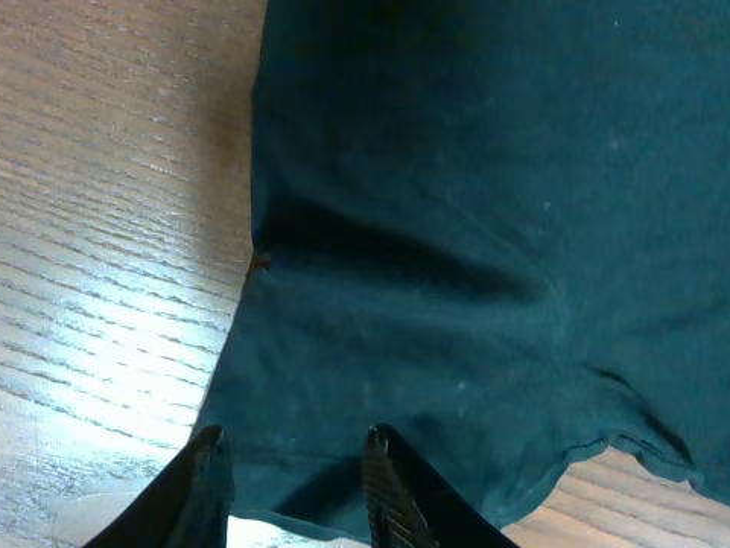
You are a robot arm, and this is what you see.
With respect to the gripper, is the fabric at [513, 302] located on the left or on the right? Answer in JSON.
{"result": "right"}

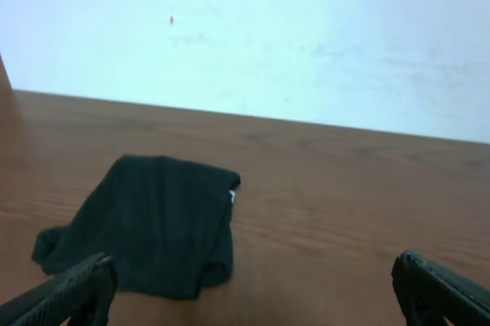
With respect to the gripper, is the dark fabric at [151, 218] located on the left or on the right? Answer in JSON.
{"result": "left"}

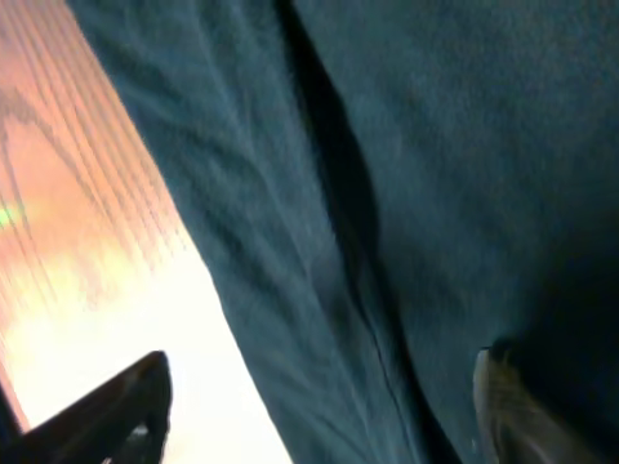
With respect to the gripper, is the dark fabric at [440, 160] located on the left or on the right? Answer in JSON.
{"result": "right"}

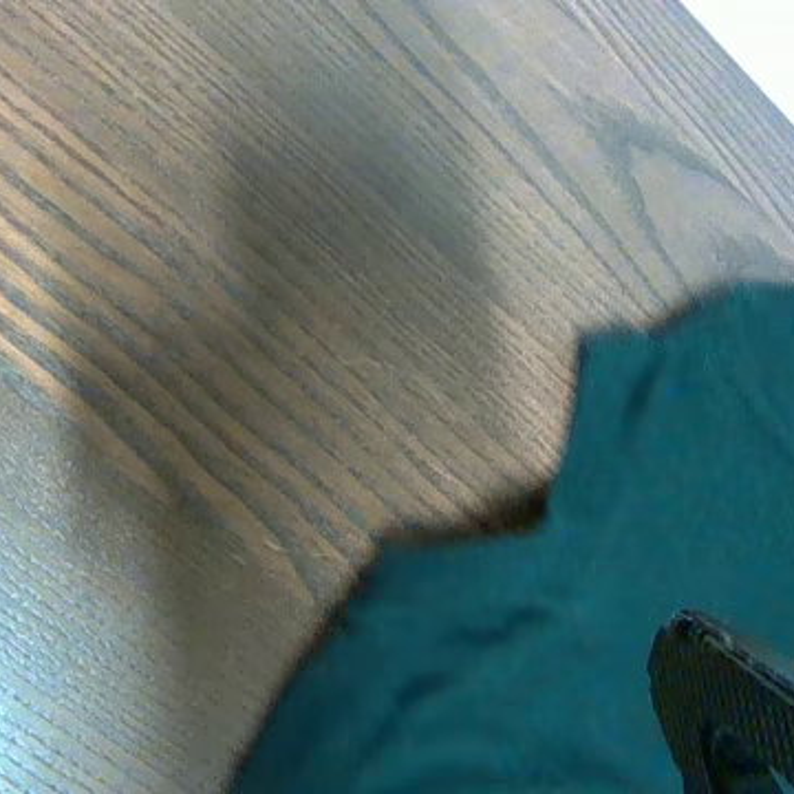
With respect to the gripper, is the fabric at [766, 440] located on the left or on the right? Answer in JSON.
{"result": "right"}

